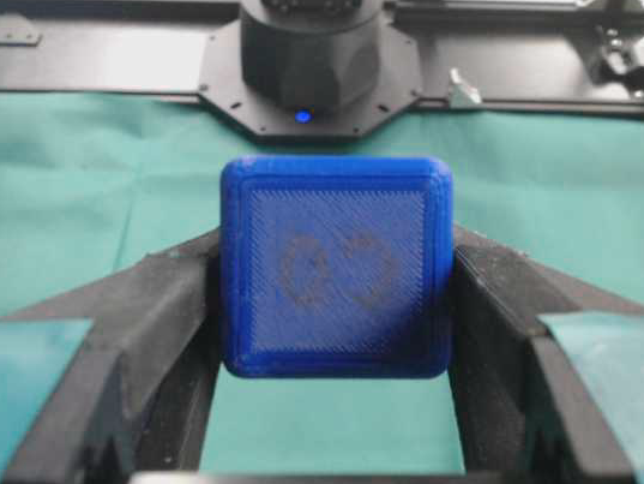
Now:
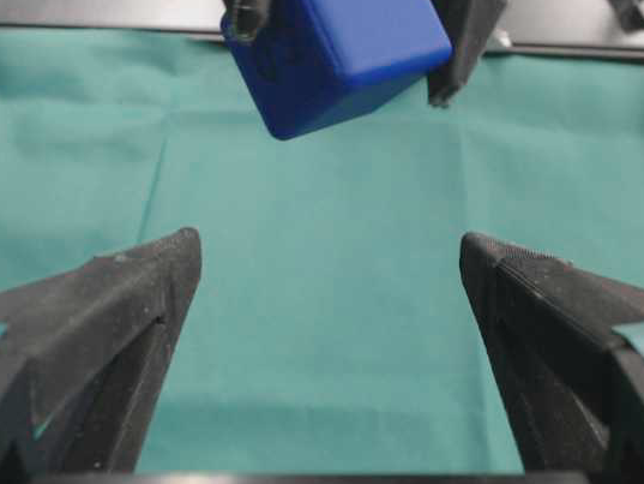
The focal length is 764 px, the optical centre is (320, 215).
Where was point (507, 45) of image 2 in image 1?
[478, 101]
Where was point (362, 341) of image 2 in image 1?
[335, 416]
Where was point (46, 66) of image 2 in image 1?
[9, 132]
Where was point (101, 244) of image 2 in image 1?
hidden
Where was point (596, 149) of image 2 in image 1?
[570, 206]
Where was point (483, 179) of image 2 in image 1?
hidden
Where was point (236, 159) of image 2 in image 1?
[204, 224]
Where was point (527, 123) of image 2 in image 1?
[499, 180]
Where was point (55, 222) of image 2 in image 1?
[15, 296]
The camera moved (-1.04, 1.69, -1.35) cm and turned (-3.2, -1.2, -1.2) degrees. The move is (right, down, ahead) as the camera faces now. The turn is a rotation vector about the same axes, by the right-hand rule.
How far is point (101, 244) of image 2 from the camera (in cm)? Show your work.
Same point in image 1: hidden, so can't triangulate
Depth by eye ≈ 54.2 cm
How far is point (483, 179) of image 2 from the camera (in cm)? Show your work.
Same point in image 1: hidden, so can't triangulate
Depth by eye ≈ 59.2 cm
